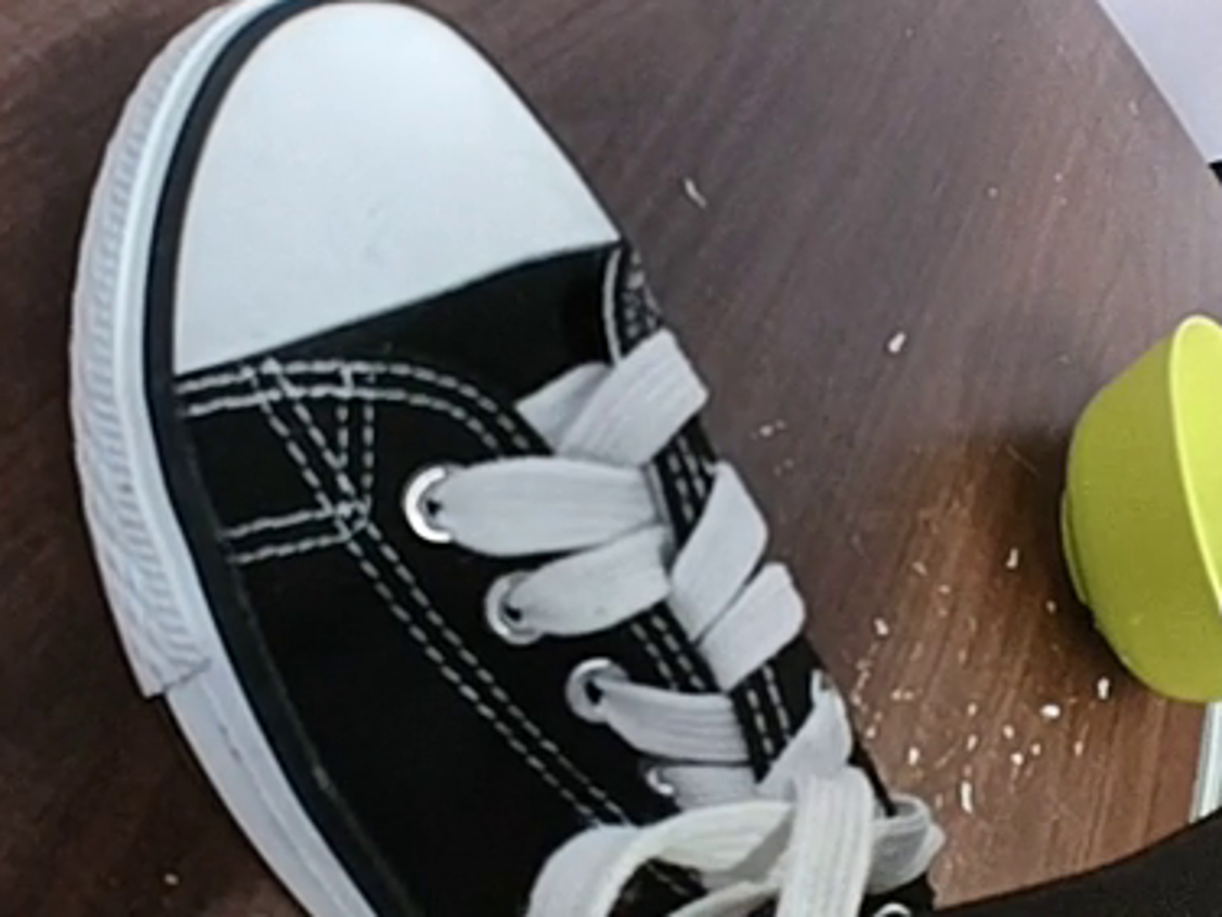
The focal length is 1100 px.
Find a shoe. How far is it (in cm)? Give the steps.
Pixel: (453, 606)
Opposite edges: (161, 694), (696, 412)
Size in the image = sqrt((696 - 161)**2 + (694 - 412)**2) = 605 px
True size ~ 7.6 cm
Distance = focal length * true size / size in the image = 1100 * 7.6 / 605 = 13.8 cm
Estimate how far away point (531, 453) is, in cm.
13.7
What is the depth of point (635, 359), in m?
0.140
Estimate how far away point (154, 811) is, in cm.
13.2
